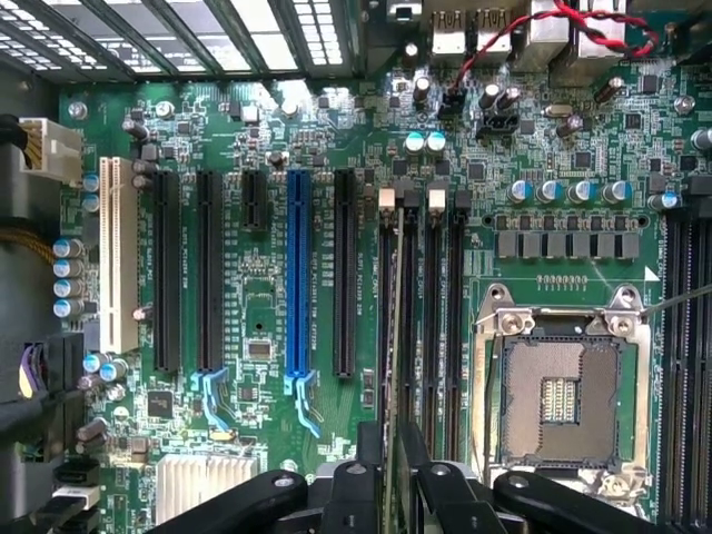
Estimate depth: the point at (435, 119). A rough figure will do. Answer in a sentence. The z-distance from the camera to the point at (435, 119) is 195 mm.
Estimate depth: the white end clips at (387, 197). A rough figure will do. Answer in a sentence. The z-distance from the camera to the white end clips at (387, 197) is 178 mm.
Estimate depth: the ram at (392, 334). A rough figure will do. Answer in a sentence. The z-distance from the camera to the ram at (392, 334) is 195 mm.
Estimate depth: the empty CPU socket at (559, 396). A rough figure will do. Answer in a sentence. The z-distance from the camera to the empty CPU socket at (559, 396) is 193 mm.
Estimate depth: the point at (557, 179). A rough figure will do. Answer in a sentence. The z-distance from the camera to the point at (557, 179) is 192 mm.
Estimate depth: the point at (385, 231). A rough figure will do. Answer in a sentence. The z-distance from the camera to the point at (385, 231) is 194 mm.
Can you tell if the point at (634, 374) is more than 450 mm away from the camera? (yes/no) No.
From where this photo was taken, how far away is the point at (693, 21)? A rough figure will do. Answer in a sentence. The distance from the camera to the point at (693, 21) is 175 mm.
